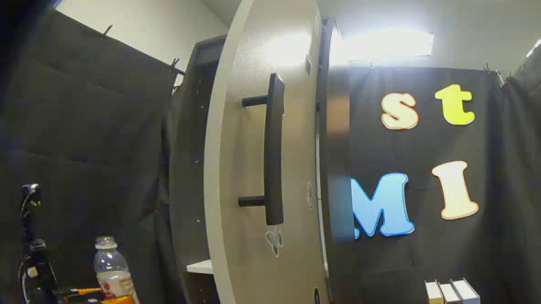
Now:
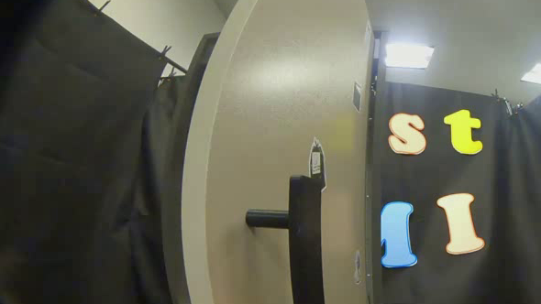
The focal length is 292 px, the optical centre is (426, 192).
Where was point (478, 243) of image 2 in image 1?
[472, 207]
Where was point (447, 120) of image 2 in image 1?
[438, 95]
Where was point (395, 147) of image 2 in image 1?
[388, 124]
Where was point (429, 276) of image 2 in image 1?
[426, 242]
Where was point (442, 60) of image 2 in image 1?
[441, 45]
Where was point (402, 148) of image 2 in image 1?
[395, 125]
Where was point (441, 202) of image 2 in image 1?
[436, 171]
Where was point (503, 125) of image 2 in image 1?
[495, 95]
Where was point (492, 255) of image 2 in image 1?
[487, 217]
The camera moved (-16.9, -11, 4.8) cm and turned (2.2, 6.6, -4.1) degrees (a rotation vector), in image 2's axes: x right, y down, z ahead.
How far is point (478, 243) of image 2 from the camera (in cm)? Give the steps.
In image 1: (472, 207)
Lens distortion: too large to triangulate
Estimated depth ~ 122.4 cm
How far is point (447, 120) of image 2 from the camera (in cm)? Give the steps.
In image 1: (438, 95)
Lens distortion: too large to triangulate
Estimated depth ~ 140.0 cm
